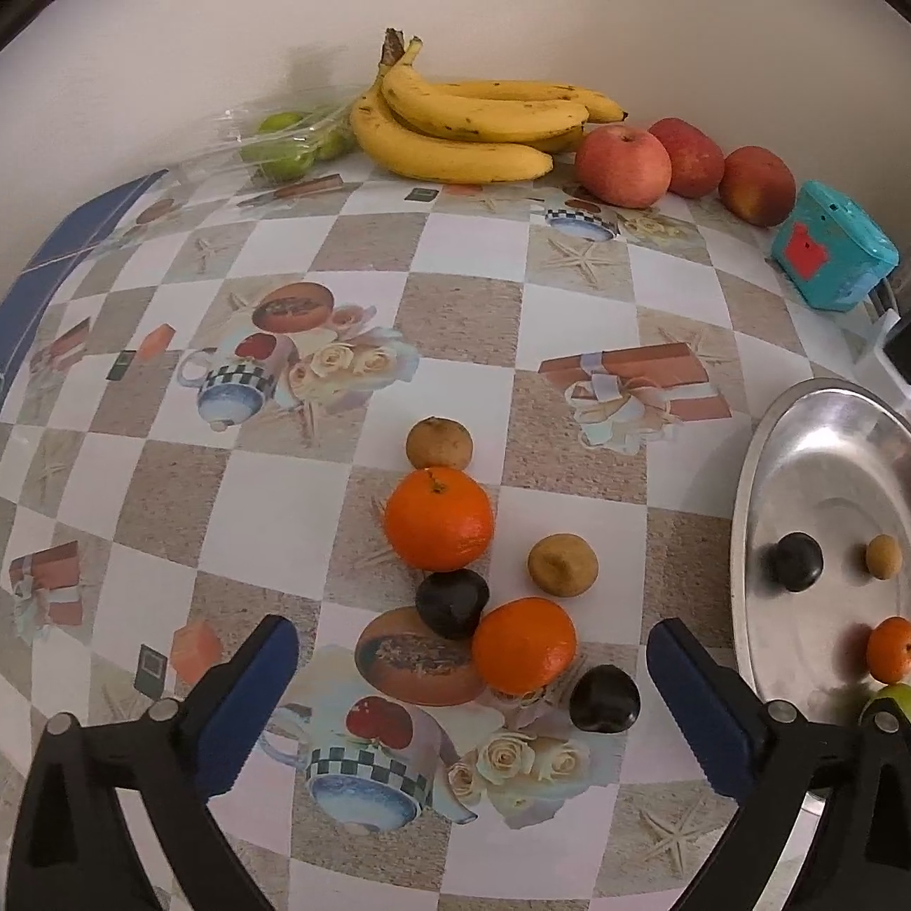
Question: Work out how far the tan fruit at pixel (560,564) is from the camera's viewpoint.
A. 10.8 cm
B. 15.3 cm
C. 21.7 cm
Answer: B. 15.3 cm

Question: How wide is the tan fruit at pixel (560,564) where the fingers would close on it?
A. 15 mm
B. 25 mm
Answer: B. 25 mm

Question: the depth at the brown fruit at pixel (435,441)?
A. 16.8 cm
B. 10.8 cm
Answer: A. 16.8 cm

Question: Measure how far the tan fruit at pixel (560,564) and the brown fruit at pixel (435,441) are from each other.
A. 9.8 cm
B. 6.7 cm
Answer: B. 6.7 cm

